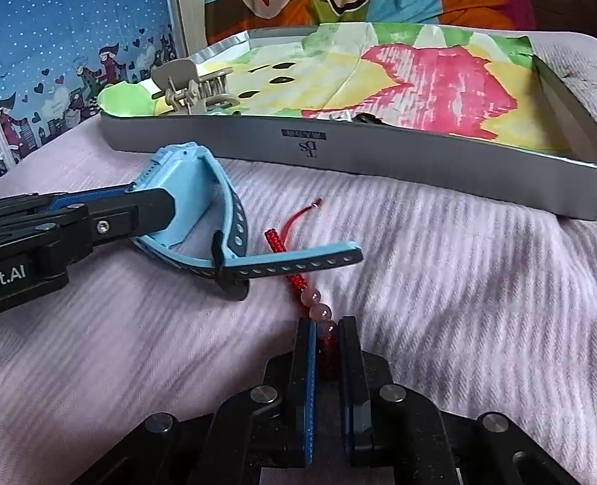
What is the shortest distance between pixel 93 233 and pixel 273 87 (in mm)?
221

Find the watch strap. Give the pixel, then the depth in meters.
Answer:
(296,265), 0.119 meters

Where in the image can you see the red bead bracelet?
(310, 293)

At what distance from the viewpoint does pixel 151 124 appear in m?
0.193

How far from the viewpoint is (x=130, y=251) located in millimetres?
157

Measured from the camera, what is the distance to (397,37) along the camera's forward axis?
0.993 ft

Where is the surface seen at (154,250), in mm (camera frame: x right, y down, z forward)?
(-63, 3, 137)

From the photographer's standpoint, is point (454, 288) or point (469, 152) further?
point (469, 152)

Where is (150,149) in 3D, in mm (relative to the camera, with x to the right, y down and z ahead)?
(-105, -65, 216)

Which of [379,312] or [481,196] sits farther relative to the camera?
[481,196]

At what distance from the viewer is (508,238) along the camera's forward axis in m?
0.115

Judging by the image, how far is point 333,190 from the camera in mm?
158

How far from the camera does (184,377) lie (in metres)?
0.114

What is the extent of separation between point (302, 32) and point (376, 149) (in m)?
0.284

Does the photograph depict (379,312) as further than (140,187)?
No

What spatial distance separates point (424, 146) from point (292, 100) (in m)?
0.145

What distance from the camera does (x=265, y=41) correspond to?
0.367 meters

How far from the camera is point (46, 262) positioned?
79 millimetres

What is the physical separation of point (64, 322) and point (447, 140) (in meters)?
0.188
